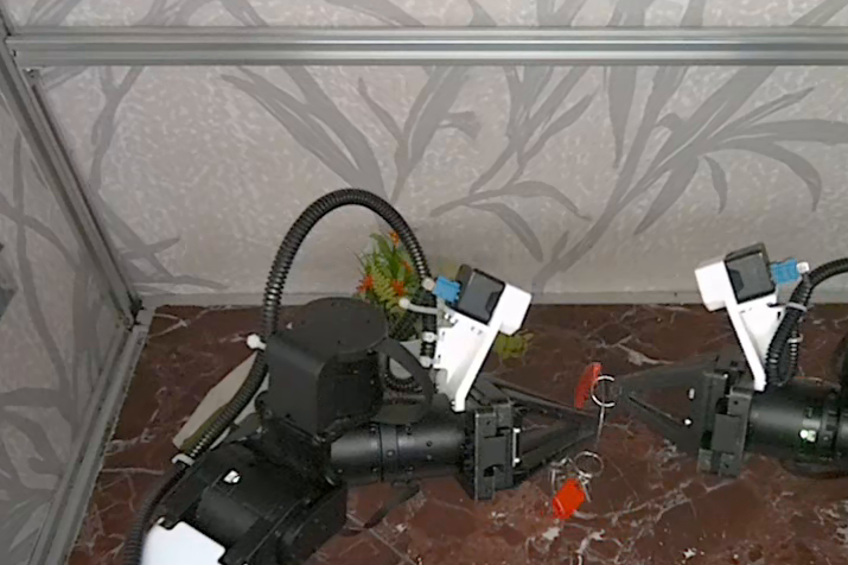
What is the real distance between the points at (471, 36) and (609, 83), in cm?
17.7
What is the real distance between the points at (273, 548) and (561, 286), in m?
0.83
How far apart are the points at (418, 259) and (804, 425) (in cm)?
27.9
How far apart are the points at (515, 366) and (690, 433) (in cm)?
57.4
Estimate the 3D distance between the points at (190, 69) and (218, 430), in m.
0.63
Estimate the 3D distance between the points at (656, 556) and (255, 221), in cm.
68.6
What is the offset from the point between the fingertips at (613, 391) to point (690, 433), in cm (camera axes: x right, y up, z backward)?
5.0, -2.9, 3.0
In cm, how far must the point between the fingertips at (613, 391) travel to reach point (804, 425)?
13.6
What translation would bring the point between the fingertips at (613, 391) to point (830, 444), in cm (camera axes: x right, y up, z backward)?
13.9, -3.5, 5.5
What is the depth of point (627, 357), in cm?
118.4
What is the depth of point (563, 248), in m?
1.23
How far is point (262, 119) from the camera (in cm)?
106.5
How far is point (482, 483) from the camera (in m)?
0.56
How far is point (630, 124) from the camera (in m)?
1.08
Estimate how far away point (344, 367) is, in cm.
50.6
